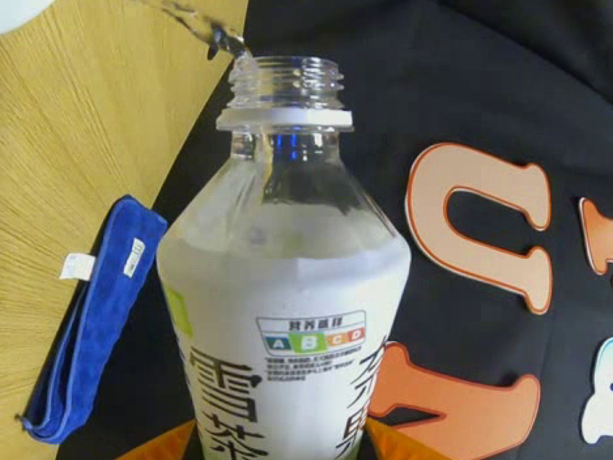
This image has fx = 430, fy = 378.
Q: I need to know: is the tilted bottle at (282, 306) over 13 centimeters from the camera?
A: No.
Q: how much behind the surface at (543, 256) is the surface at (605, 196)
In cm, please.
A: 9.3 centimeters.
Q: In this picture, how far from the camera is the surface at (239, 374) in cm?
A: 8.4 centimeters.
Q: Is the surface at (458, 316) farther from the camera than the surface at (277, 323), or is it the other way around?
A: The surface at (458, 316).
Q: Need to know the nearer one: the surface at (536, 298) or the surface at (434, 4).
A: The surface at (536, 298).
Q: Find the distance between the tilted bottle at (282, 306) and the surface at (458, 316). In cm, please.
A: 52.6 centimeters.
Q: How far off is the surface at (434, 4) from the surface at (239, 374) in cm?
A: 89.4 centimeters.
